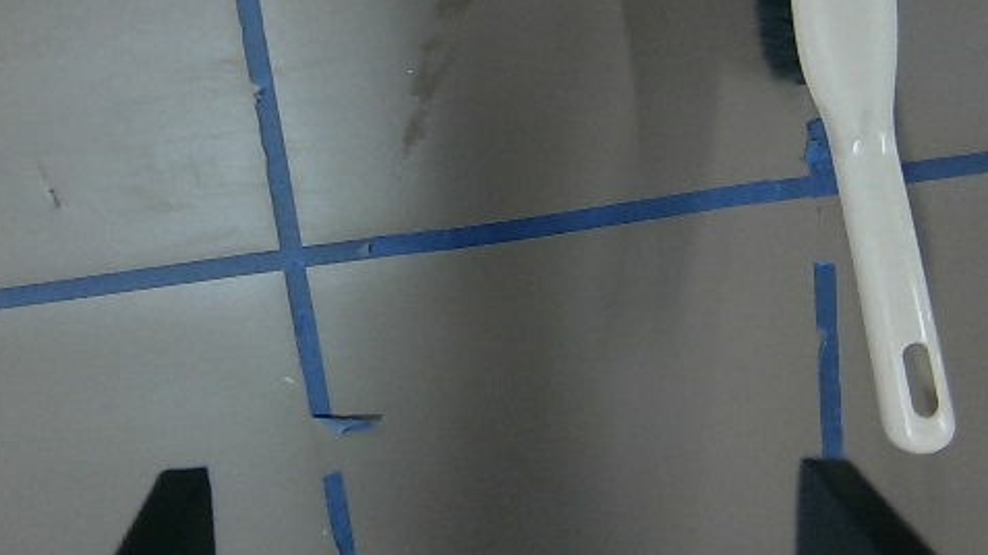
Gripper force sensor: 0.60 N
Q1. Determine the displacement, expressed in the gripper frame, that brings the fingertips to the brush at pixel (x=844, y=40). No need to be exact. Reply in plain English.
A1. The three-part move needed to put the fingertips on the brush at pixel (x=844, y=40) is 14 centimetres to the right, 7 centimetres up and 21 centimetres forward.

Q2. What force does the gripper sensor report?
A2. 0.60 N

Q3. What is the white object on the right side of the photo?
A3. a brush

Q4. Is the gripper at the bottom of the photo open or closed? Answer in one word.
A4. Open

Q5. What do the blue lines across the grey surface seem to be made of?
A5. blue tape

